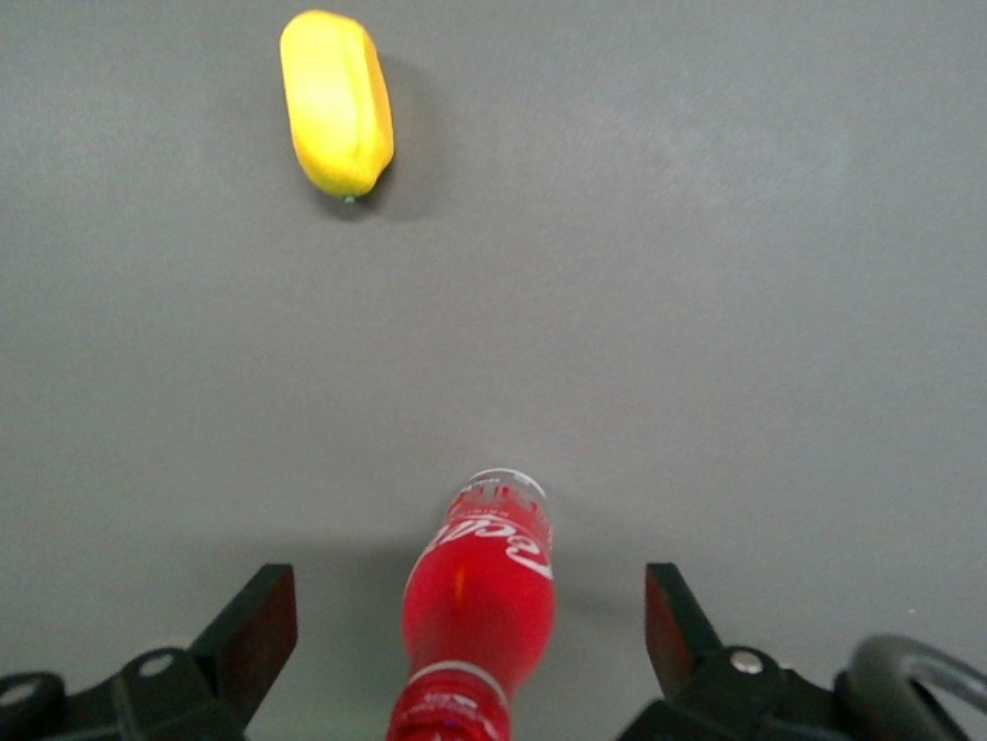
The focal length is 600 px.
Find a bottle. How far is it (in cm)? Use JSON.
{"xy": [478, 613], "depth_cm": 15.9}
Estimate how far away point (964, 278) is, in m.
0.288
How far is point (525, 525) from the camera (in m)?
0.213
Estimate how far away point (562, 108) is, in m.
0.290
